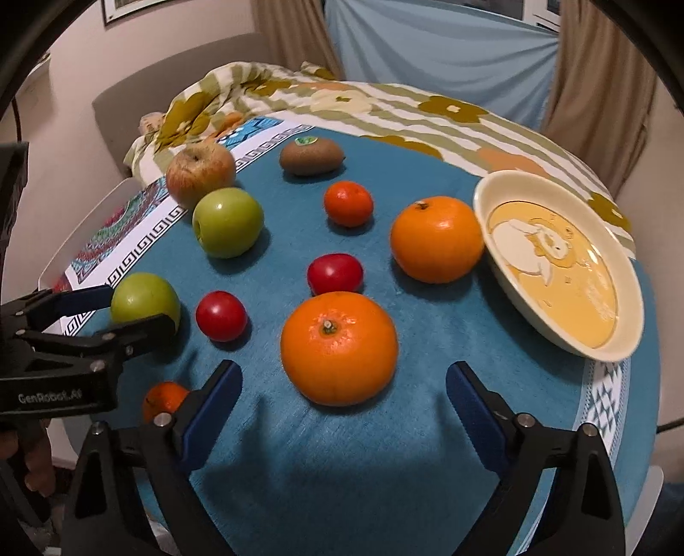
Tell me the distance from the camera to the cream bowl seen at (564, 261). I need it in millimeters.
Answer:
Close to 174 millimeters.
Tell me the distance from the viewpoint to the floral blanket seen at (342, 103). I need it in millimeters.
Answer:
It's about 812 millimeters away.
If you measured from the camera, how much farther would the point at (529, 223) be than the point at (321, 429)? I need it in millimeters.
Answer:
Something like 73 millimeters.
how far the floral blanket seen at (342, 103) from the small mandarin seen at (349, 202)
I need it in millimeters.
Answer:
Close to 909 millimeters.
Tell me which of the point at (502, 338) and the small mandarin seen at (349, 202) sits nearer to the lens.
Answer:
Looks like the point at (502, 338).
Camera distance of the point at (157, 134)? I need it in millimeters.
Answer:
Approximately 766 millimeters.
the depth at the point at (394, 214)? I need it in millimeters.
Answer:
Approximately 213 millimeters.
What's the distance from my viewpoint to the point at (338, 73)? I need it in millimeters.
Answer:
About 1205 millimeters.
